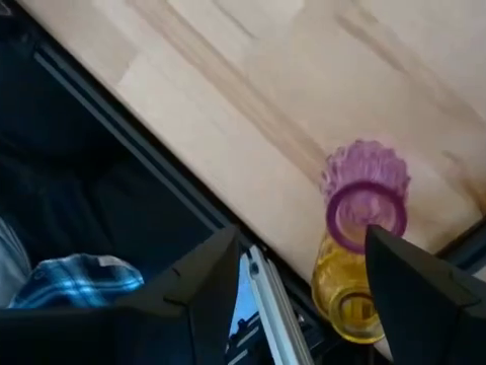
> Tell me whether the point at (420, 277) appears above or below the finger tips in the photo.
The point at (420, 277) appears below the finger tips in the photo.
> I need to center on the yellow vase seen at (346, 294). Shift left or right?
Right!
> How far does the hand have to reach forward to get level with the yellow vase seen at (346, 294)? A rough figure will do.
Looks like 6 cm.
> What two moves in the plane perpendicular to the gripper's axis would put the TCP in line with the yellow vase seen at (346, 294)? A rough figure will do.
It's 3 cm to the right and 7 cm down.
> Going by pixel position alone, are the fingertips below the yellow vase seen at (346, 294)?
No.
